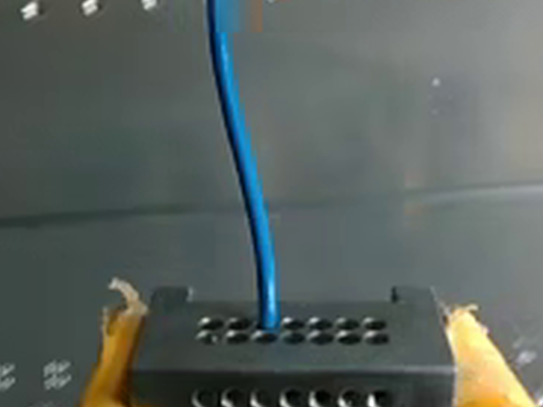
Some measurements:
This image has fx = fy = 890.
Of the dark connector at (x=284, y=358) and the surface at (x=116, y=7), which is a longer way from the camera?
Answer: surface at (x=116, y=7)
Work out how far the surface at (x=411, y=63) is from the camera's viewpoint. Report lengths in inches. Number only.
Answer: 11.1
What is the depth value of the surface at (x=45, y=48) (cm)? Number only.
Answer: 29.3
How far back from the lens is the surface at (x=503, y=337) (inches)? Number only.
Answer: 11.4
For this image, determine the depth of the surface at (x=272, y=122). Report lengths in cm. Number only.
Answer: 28.9
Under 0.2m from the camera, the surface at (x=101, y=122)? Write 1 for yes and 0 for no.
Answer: 0
